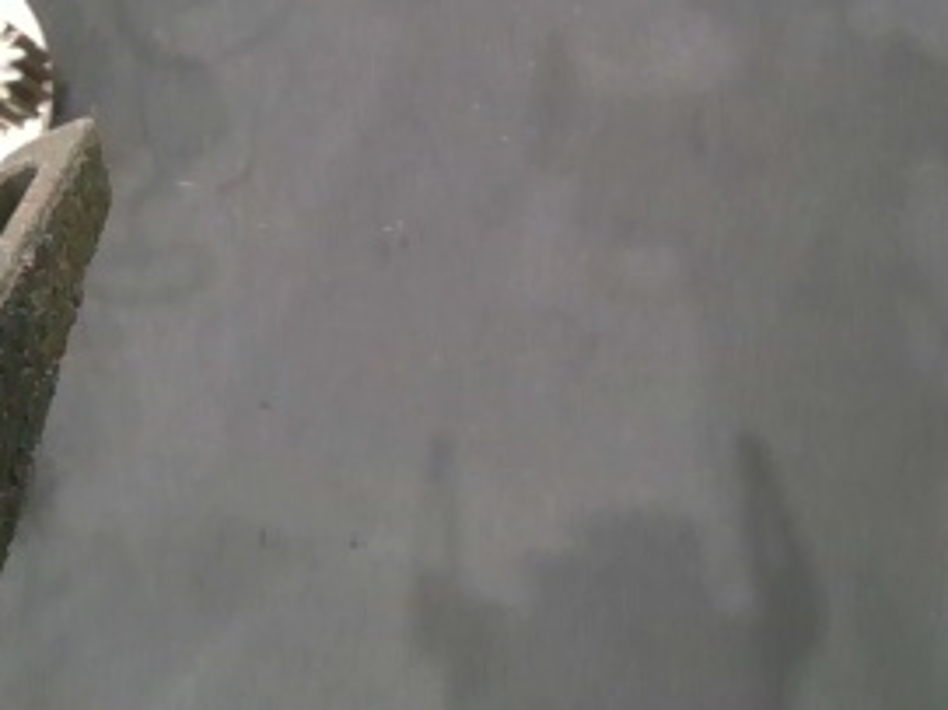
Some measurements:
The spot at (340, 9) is 0 cm above the work surface.
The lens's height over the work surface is 40 cm.
